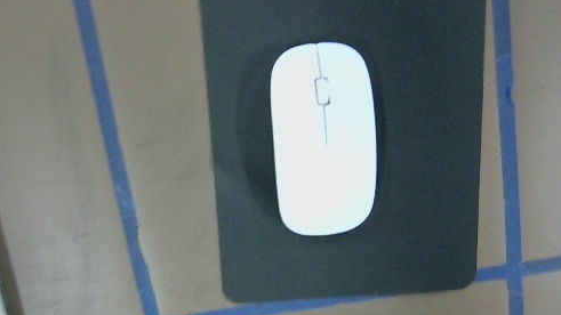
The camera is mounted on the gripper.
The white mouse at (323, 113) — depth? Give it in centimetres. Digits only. 30.0
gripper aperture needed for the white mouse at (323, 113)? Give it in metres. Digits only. 0.059
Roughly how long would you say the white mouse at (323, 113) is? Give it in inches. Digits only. 4.4
